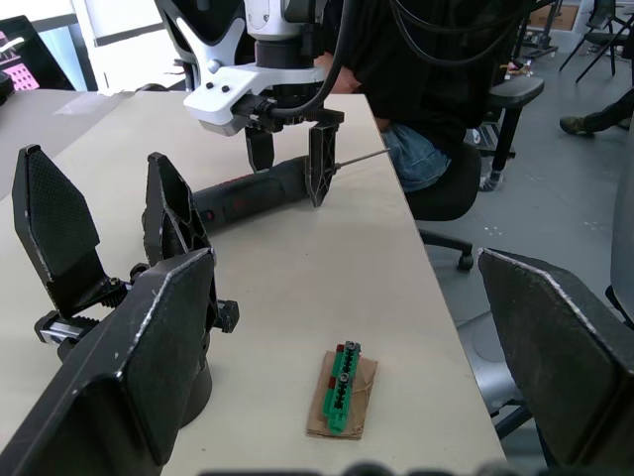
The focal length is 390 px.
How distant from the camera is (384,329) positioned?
25.0cm

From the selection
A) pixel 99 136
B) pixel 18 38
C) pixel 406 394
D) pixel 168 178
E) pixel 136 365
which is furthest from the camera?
pixel 18 38

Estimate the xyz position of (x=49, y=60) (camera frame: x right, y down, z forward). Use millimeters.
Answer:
(-686, -433, 1015)

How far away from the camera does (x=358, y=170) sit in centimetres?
43.6

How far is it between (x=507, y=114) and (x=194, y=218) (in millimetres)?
1157

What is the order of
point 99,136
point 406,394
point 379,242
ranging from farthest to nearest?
point 99,136
point 379,242
point 406,394

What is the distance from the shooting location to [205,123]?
29.8cm

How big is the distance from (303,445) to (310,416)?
0.047 ft

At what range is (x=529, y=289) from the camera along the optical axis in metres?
0.078

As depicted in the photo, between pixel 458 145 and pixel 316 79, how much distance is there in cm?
79.7

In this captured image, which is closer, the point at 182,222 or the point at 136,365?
the point at 136,365

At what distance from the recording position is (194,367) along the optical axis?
0.279ft

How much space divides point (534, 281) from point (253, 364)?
18.3 centimetres

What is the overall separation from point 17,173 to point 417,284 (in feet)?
0.785

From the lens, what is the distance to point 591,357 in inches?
2.42

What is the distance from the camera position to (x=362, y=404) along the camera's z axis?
0.205 m

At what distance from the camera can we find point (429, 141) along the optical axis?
3.199 ft

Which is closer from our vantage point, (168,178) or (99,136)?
(168,178)

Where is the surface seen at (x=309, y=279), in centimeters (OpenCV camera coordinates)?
(-0.4, 3.5, 28.9)

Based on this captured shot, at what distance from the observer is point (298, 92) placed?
32.3 cm

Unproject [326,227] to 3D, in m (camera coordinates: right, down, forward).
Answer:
(0.009, -0.003, 0.344)

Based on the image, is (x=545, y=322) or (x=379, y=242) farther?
(x=379, y=242)

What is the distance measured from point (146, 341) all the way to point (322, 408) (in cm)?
15.2
